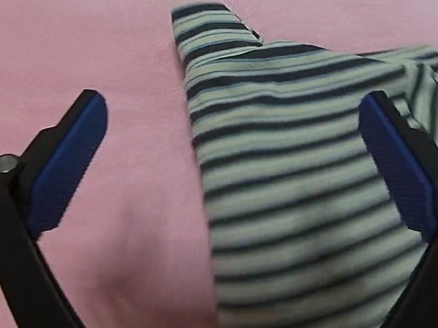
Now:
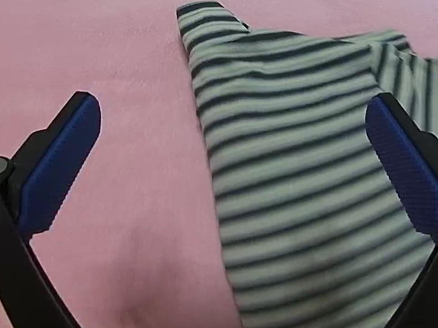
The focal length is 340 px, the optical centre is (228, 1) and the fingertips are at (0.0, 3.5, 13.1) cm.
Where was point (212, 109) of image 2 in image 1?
[212, 143]
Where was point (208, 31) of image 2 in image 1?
[210, 41]
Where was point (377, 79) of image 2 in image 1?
[411, 107]
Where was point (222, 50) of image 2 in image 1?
[226, 67]
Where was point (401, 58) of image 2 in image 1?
out of view
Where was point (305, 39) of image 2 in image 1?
[328, 55]
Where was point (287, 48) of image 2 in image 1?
[306, 65]
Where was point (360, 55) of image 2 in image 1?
[392, 78]
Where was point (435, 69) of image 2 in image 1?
out of view
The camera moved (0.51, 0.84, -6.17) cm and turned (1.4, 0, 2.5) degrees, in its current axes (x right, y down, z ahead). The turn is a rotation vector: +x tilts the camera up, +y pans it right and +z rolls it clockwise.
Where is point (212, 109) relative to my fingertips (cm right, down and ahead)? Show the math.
Same point in image 1: (212, 143)
Lens distortion: too large to triangulate
Depth by eye ≈ 26.9 cm
Right of the camera ≈ -1.3 cm
Down from the camera ≈ 8.9 cm
Offset = (right, down, depth) − fingertips = (-1.3, 8.9, 26.9) − (0.0, 3.5, 13.1) = (-1.3, 5.4, 13.8) cm
Between the fingers? no
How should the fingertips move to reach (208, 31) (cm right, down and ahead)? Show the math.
Same point in image 1: (210, 41)
Lens distortion: small
With the camera's turn undone = (210, 41) rotated by (-1.4, 0, -2.5) degrees = (212, 50)
Disparity in y = 50 − 31 = 19 px
Pixels from centre = 50 − 1 = 49 px
Depth = (focal length × move down − pixels from centre × move ahead) ÷ disparity = (340 × 0.84 − 49 × (-6.17)) ÷ 19 = (285.6 − (-302.33)) ÷ 19 = 587.93 ÷ 19 = 30.9 cm
Right of the camera = (x − centre x) × depth ÷ focal length = (208 − 228) × 30.9 ÷ 340 = -1.8 cm
Down from the camera = (y − centre y) × depth ÷ focal length = (31 − 1) × 30.9 ÷ 340 = 2.7 cm
Offset = (right, down, depth) − fingertips = (-1.8, 2.7, 30.9) − (0.0, 3.5, 13.1) = (-1.8, -0.8, 17.8) cm
Between the fingers? no
